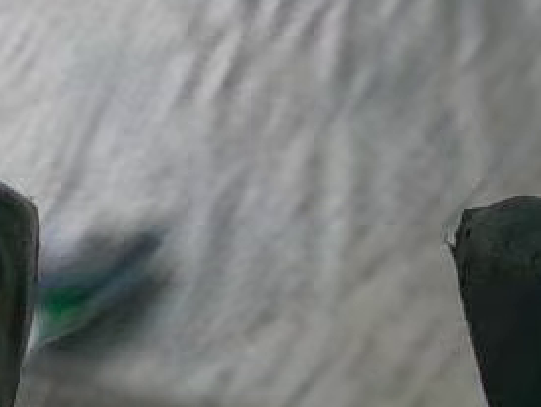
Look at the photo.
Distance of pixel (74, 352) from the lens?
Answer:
31.8cm
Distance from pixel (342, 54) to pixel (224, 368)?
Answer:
23.5cm
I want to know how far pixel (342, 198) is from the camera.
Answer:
40.0cm
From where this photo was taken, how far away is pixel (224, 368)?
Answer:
32.4cm
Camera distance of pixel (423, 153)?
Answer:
43.3cm
